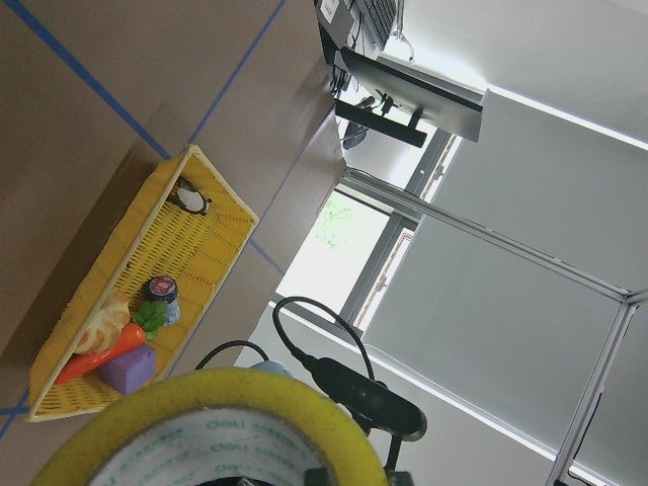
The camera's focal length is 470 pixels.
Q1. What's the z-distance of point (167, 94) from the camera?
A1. 0.616 meters.

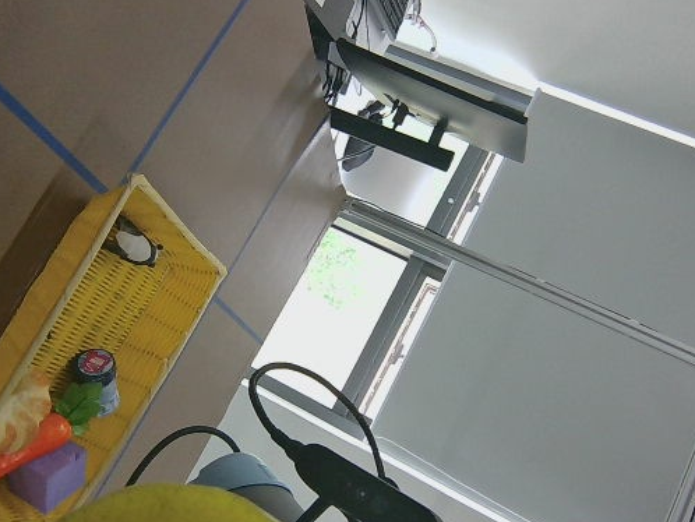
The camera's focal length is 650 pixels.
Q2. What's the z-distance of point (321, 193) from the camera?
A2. 1.369 meters.

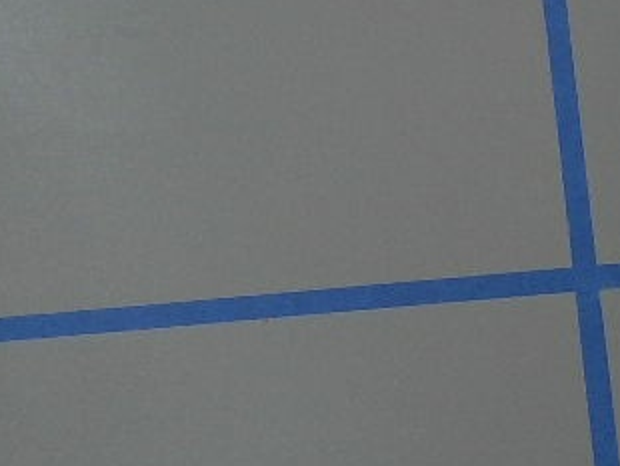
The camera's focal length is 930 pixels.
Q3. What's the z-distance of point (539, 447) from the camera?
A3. 0.378 meters.

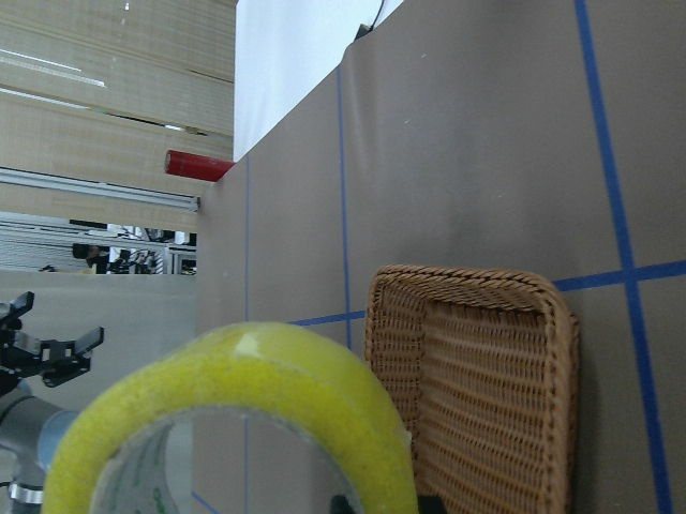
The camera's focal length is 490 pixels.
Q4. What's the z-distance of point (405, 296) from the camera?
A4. 0.545 meters.

